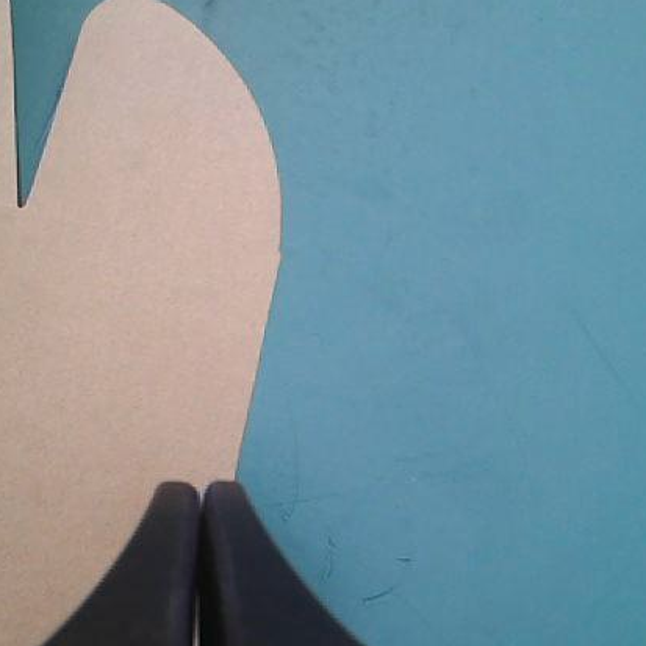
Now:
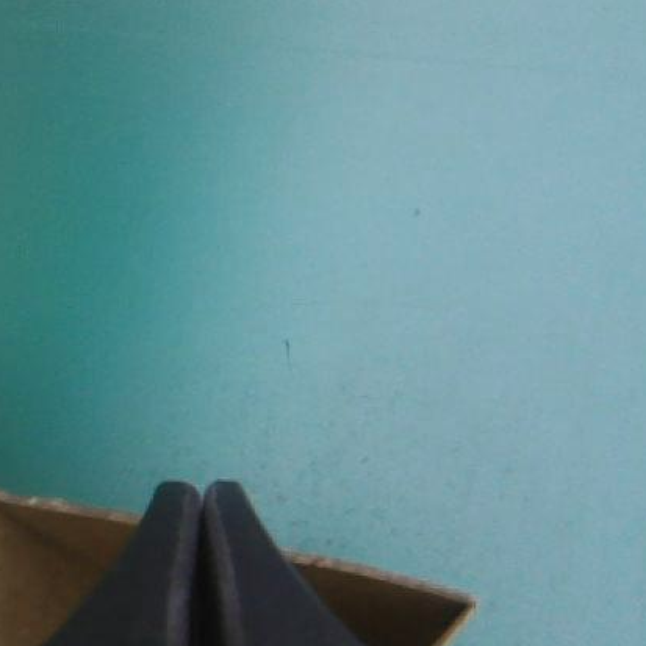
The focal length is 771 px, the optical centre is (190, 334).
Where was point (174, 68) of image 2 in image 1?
out of view
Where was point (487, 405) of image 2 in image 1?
out of view
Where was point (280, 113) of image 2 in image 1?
out of view
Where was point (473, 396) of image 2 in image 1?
out of view
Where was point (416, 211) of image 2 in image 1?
out of view
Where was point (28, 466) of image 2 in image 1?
out of view
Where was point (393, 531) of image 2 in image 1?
out of view
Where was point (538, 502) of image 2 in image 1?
out of view
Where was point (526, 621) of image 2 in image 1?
out of view
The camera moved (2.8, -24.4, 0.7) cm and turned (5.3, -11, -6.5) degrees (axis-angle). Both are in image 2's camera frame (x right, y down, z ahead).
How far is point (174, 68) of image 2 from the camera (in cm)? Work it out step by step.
Same point in image 1: out of view, so can't triangulate
Depth: about 42.1 cm
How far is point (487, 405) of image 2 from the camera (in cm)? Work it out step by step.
Same point in image 1: out of view, so can't triangulate
Depth: about 33.4 cm
